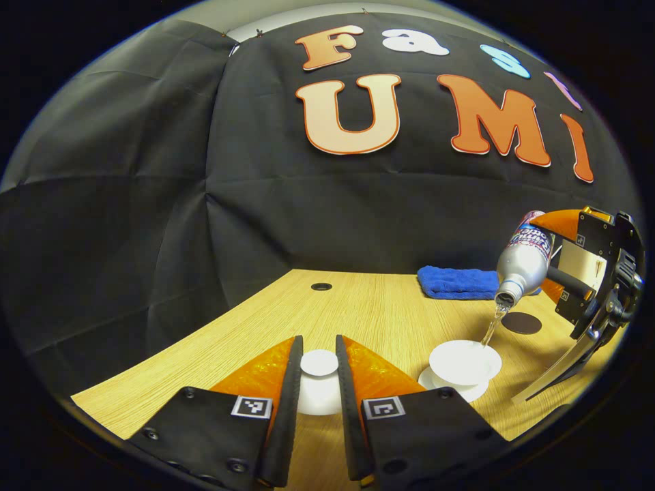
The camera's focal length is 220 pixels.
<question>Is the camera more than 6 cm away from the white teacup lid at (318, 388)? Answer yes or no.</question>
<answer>yes</answer>
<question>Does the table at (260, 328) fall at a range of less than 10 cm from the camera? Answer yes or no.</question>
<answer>no</answer>
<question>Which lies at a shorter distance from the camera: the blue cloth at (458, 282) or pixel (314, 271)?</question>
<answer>blue cloth at (458, 282)</answer>
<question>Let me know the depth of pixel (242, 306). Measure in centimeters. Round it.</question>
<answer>44</answer>
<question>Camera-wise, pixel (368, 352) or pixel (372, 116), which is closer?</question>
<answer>pixel (368, 352)</answer>
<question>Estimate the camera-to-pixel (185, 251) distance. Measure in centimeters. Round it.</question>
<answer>53</answer>
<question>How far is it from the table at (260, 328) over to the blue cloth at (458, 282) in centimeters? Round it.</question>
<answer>48</answer>
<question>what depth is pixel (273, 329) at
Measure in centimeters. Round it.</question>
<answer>35</answer>
